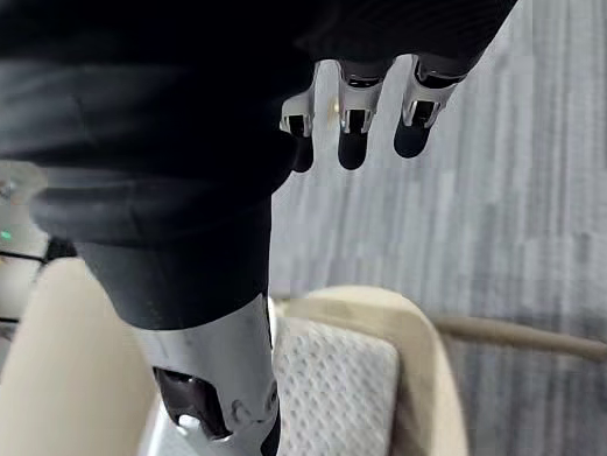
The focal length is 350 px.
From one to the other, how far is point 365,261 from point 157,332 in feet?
2.91

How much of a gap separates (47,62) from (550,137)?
780mm

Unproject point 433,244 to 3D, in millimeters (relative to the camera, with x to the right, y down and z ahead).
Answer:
(287, 36, 773)

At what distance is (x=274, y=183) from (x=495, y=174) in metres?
0.76

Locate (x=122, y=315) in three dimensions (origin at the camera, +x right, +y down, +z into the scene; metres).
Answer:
(-0.035, 0.017, 0.068)

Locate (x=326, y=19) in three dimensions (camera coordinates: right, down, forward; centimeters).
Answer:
(0.4, -3.6, 6.2)

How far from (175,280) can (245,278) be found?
0.01 meters

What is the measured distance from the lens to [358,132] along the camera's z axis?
0.572ft

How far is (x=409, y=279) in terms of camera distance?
2.623 ft

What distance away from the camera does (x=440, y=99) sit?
14.0 centimetres

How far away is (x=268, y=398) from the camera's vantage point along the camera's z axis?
0.09 meters

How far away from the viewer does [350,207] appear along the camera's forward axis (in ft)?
3.43

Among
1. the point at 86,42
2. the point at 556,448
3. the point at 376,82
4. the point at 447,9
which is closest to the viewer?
the point at 86,42

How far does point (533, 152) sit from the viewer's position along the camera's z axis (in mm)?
660

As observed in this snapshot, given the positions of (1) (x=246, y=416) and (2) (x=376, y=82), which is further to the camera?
(2) (x=376, y=82)

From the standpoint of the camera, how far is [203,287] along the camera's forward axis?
0.210 ft

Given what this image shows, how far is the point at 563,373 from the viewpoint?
0.54 metres

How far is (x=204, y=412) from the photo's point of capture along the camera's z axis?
80mm

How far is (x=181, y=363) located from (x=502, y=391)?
0.68 m

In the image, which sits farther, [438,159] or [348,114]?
[438,159]

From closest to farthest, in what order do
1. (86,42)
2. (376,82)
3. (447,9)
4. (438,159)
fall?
(86,42) → (447,9) → (376,82) → (438,159)

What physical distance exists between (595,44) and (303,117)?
75.2 cm

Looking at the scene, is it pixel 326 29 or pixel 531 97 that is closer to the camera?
pixel 326 29
